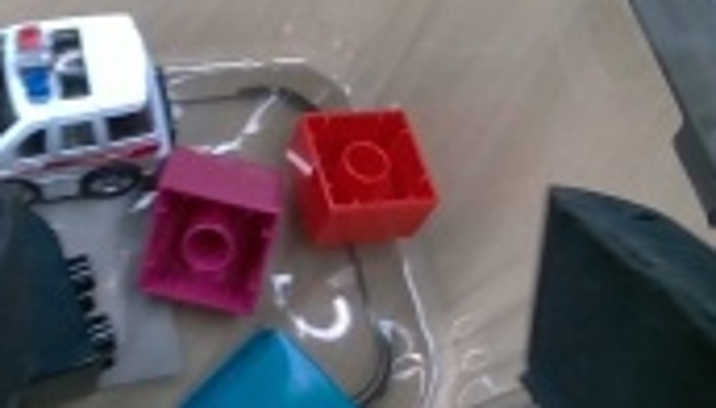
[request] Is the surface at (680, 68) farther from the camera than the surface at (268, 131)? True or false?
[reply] false
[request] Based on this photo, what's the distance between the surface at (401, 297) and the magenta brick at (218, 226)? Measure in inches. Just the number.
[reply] 2.5
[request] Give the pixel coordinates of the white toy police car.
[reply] (56, 102)
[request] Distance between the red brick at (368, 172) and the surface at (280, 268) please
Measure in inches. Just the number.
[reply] 1.5
